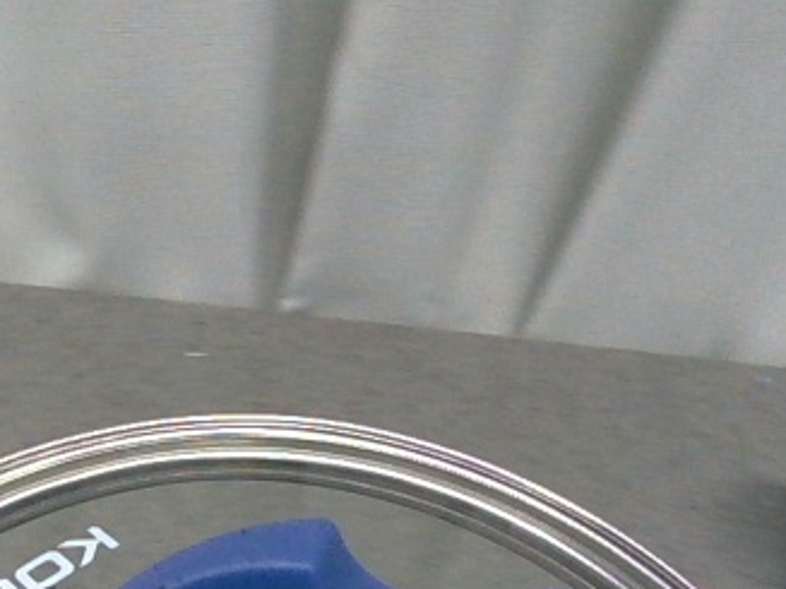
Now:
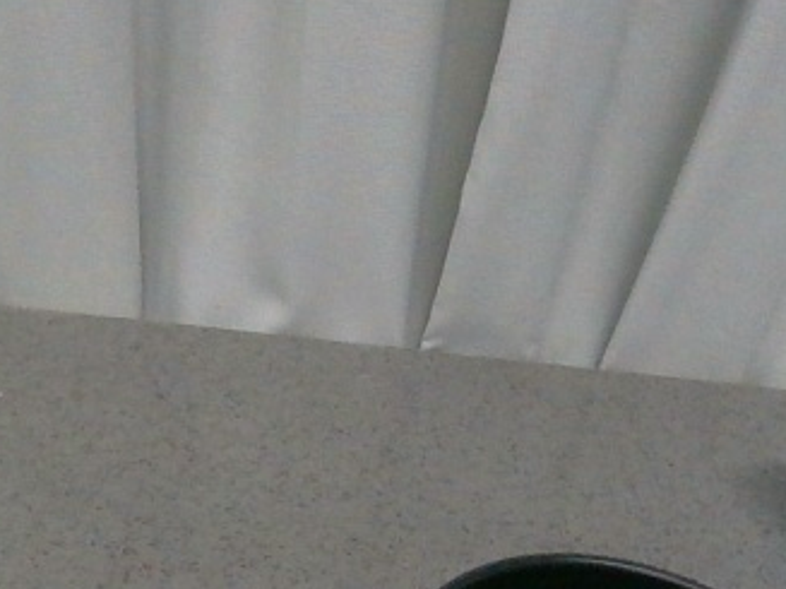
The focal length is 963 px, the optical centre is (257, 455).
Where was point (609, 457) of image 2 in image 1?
[538, 478]
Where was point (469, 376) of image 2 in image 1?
[345, 352]
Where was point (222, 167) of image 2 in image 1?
out of view
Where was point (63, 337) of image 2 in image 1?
out of view
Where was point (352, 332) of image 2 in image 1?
[181, 289]
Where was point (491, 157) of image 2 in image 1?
[374, 29]
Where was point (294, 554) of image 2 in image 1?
out of view
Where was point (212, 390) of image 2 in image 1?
out of view
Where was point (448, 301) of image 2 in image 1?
[315, 246]
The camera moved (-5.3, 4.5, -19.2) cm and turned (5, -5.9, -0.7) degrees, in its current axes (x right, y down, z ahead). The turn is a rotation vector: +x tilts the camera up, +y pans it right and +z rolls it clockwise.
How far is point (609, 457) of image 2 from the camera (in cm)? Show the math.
In image 1: (538, 478)
Lens distortion: small
Without the rotation = (538, 478) rotated by (-5, 5.9, 0.7) degrees = (651, 569)
Parallax in y = 569 − 457 = 112 px
Pixels from centre = 569 − 455 = 114 px
Depth = (focal length × move down − pixels from centre × move ahead) / parallax = (963 × 4.5 − 114 × (-19.2)) / 112 = (4333.5 − (-2188.8)) / 112 = 6522.3 / 112 = 58.2 cm
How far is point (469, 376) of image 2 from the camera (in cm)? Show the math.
In image 1: (345, 352)
Lens distortion: small
Without the rotation = (345, 352) rotated by (-5, 5.9, 0.7) degrees = (446, 437)
Parallax in y = 437 − 376 = 61 px
Pixels from centre = 437 − 455 = -18 px
Depth = (focal length × move down − pixels from centre × move ahead) / parallax = (963 × 4.5 − (-18) × (-19.2)) / 61 = (4333.5 − 345.6) / 61 = 3987.9 / 61 = 65.4 cm
